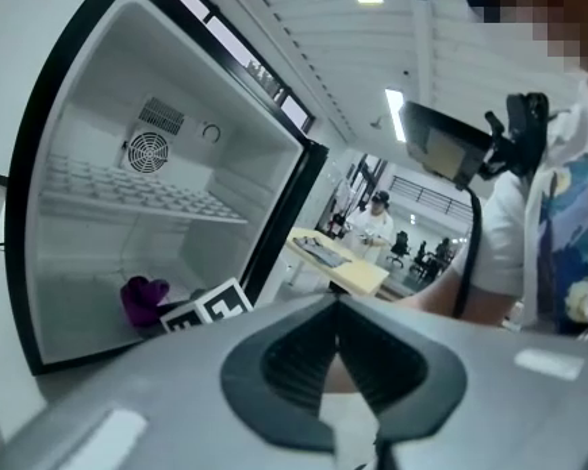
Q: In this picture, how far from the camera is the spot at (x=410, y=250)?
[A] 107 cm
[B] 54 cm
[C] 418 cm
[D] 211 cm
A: [C] 418 cm
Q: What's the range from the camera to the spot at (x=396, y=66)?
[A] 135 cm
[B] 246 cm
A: [A] 135 cm
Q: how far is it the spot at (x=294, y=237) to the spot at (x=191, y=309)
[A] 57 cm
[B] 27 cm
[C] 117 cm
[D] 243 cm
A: [C] 117 cm
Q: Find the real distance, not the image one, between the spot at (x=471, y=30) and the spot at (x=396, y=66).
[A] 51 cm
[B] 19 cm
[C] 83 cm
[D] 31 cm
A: [C] 83 cm
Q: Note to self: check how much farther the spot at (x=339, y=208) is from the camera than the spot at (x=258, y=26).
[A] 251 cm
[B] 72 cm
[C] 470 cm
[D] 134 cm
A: [A] 251 cm
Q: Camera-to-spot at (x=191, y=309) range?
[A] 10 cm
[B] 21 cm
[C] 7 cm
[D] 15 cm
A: [B] 21 cm
